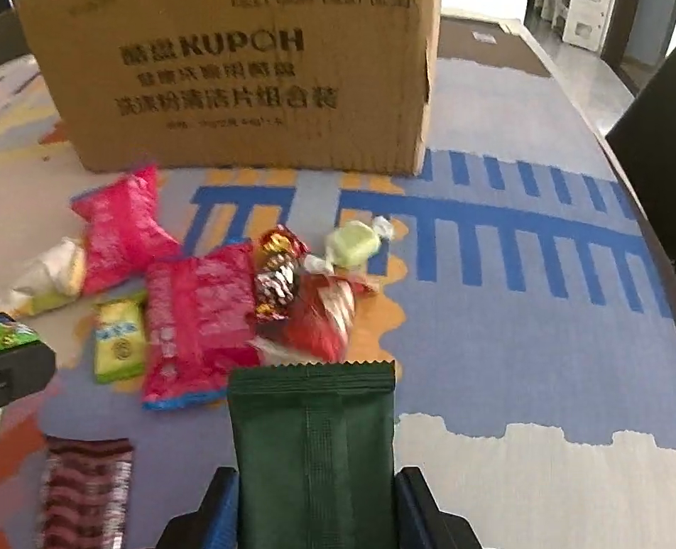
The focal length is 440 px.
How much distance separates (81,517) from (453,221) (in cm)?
22.6

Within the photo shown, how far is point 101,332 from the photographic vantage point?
17.4 cm

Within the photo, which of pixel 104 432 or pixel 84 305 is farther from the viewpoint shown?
pixel 84 305

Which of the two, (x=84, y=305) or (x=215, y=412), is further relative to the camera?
(x=84, y=305)

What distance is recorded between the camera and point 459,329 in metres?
0.19

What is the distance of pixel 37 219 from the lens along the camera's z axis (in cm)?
25.5

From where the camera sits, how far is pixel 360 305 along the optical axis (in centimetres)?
19.7

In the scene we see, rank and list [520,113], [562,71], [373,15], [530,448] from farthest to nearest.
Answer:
[562,71] > [520,113] > [373,15] > [530,448]

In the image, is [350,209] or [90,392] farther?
[350,209]

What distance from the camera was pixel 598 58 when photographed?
103.86 inches

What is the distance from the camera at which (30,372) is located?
0.12m

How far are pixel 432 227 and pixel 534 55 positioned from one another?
36.1 cm

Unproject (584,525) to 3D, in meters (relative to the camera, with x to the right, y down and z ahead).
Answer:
(0.098, 0.091, 0.129)

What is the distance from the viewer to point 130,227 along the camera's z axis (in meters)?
0.20

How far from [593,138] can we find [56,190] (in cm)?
41.6

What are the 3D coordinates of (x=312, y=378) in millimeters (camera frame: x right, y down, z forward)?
(-7, 30, 125)

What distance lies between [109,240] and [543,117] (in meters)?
0.33

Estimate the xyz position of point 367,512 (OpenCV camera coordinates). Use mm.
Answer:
(8, 60, 99)

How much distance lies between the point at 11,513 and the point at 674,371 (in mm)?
324

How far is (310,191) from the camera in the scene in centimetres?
25.0

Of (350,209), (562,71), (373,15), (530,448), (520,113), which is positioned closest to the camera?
(530,448)

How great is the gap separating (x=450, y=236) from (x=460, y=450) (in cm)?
11.3

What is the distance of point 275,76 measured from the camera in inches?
8.30
